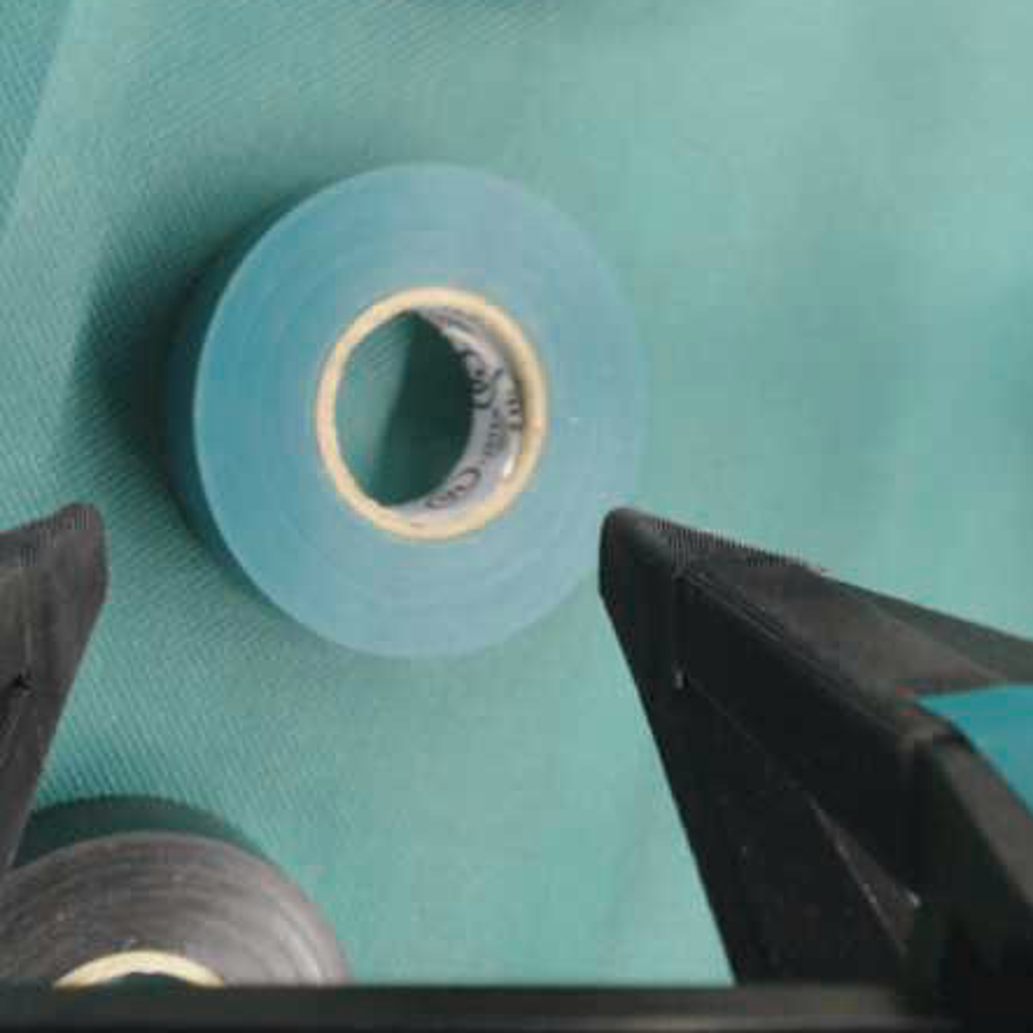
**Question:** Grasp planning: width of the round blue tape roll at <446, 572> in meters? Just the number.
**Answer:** 0.073

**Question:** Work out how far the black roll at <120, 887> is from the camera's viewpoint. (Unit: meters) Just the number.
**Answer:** 0.205

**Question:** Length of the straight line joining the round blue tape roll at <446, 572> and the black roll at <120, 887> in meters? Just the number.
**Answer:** 0.065

